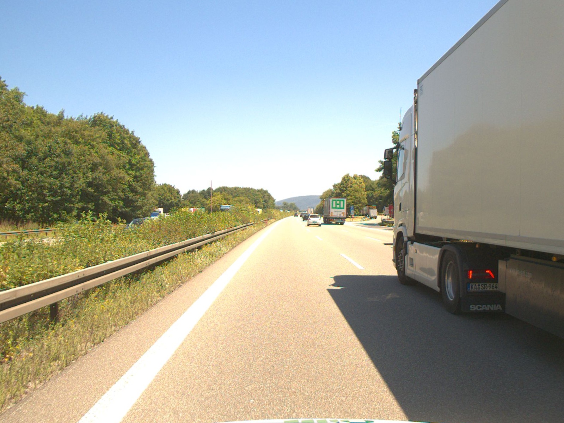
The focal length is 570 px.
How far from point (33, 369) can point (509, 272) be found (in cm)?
560

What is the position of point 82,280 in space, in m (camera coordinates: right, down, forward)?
(-2.79, 0.92, 8.07)

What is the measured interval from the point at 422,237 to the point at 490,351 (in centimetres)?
469

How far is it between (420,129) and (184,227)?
10092 mm

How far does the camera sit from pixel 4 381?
17.1ft

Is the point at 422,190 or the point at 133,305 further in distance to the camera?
the point at 422,190

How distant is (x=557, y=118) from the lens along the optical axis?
219 inches

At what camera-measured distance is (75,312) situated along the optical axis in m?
8.42

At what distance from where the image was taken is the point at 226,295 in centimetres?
1056

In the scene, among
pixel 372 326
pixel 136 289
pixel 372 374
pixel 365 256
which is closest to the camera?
pixel 372 374

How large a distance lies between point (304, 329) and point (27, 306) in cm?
336

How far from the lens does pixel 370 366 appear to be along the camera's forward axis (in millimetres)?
5795

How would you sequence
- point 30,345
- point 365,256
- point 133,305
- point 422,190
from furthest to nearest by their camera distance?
point 365,256 → point 422,190 → point 133,305 → point 30,345

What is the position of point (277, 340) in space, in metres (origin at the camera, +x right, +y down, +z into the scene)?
(-0.05, 1.49, 6.94)

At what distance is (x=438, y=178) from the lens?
9.69m

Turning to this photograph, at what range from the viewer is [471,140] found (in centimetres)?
801

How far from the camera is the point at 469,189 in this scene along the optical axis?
807 cm

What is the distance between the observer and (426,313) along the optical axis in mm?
8838

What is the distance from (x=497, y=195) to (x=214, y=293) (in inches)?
230

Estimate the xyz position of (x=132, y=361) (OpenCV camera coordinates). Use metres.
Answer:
(-1.54, 1.47, 5.92)

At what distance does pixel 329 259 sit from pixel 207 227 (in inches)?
215

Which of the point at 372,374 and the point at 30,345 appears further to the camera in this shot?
the point at 30,345

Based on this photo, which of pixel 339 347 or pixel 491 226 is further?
pixel 491 226
